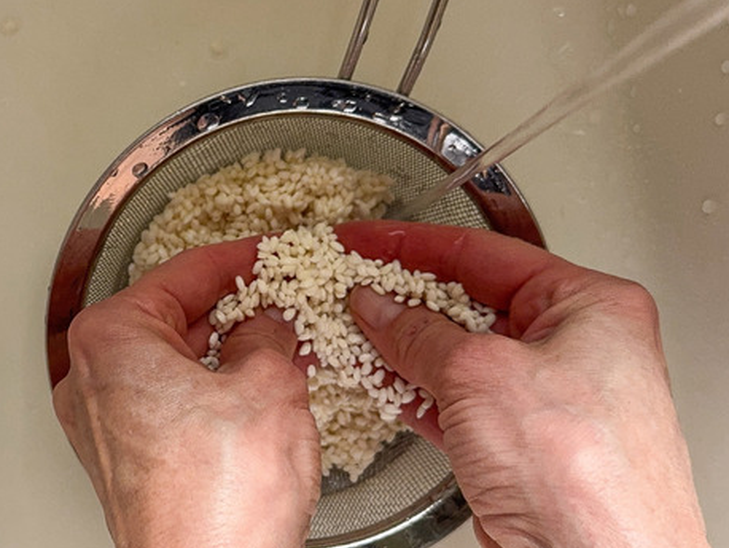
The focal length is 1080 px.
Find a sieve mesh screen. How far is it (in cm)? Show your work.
Pixel: (358, 152)
Opposite edges: (241, 120), (406, 515)
Size in the image = √((406 - 241)² + (515 - 120)²) = 428 px
True size ≈ 17.3 cm
Distance = focal length × true size / size in the image = 1080 × 17.3 / 428 = 43.7 cm
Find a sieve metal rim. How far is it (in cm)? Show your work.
Pixel: (290, 102)
Opposite edges: (214, 97), (428, 542)
Size in the image = √((428 - 214)² + (542 - 97)²) = 494 px
True size ≈ 19.2 cm
Distance = focal length × true size / size in the image = 1080 × 19.2 / 494 = 42.0 cm
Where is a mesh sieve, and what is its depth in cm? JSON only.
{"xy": [362, 142], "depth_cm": 43.6}
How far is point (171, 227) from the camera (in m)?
0.433
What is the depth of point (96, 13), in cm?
45.2
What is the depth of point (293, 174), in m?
0.431
